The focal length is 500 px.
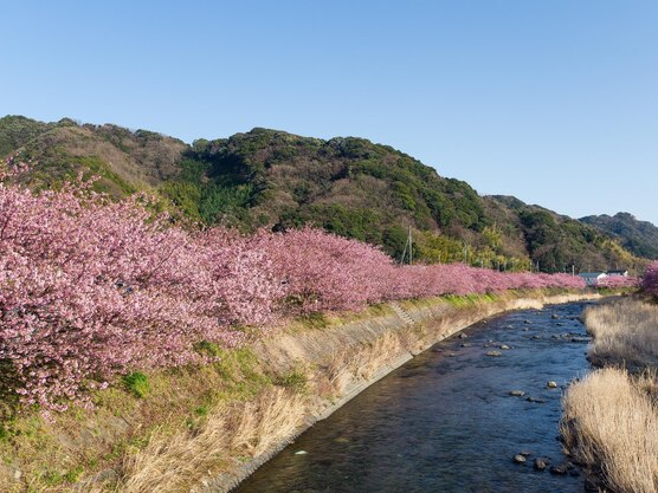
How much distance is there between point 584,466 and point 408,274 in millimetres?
38108

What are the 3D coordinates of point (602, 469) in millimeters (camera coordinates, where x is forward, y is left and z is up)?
(13224, -7327, -5983)

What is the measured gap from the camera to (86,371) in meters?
11.3

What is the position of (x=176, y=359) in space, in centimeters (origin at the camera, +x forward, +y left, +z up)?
(1501, 450, -337)

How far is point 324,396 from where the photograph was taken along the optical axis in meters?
20.9

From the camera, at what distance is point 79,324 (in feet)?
30.9

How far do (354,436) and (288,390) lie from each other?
3085 mm

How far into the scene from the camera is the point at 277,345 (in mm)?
23163

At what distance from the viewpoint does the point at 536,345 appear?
1511 inches

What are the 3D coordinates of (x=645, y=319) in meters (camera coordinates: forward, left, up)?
(39.72, -25.48, -5.91)

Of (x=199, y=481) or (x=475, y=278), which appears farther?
(x=475, y=278)

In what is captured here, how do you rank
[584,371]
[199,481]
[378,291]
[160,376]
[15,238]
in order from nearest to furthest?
[15,238], [199,481], [160,376], [584,371], [378,291]

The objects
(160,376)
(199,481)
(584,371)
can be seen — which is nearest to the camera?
(199,481)

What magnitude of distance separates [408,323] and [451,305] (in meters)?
19.0

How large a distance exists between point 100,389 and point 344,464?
7358 millimetres

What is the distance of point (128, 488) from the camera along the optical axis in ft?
34.8

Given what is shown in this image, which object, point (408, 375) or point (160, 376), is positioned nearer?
point (160, 376)

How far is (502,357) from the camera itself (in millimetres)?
33638

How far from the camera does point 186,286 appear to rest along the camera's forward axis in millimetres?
15109

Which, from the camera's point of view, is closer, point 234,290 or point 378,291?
point 234,290

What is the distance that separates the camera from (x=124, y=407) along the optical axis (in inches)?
535

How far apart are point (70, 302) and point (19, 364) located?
1496 mm

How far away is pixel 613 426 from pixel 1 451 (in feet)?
49.0
